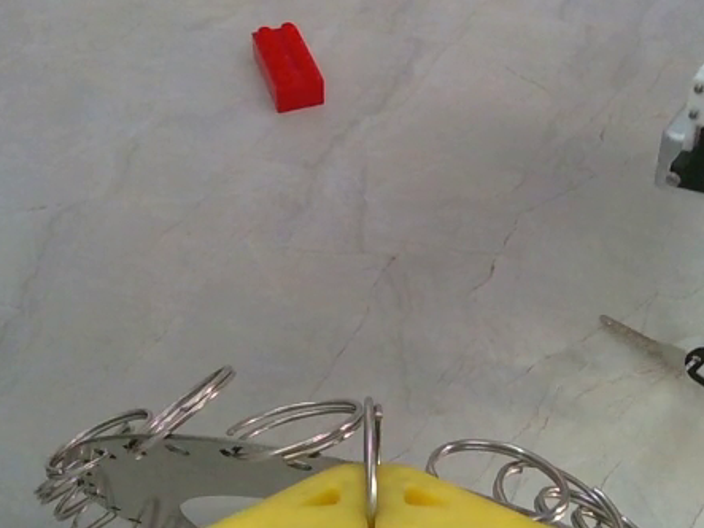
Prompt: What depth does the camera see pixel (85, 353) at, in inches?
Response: 11.8

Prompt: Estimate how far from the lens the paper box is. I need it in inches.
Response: not found

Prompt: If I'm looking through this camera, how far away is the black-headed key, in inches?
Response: 11.8

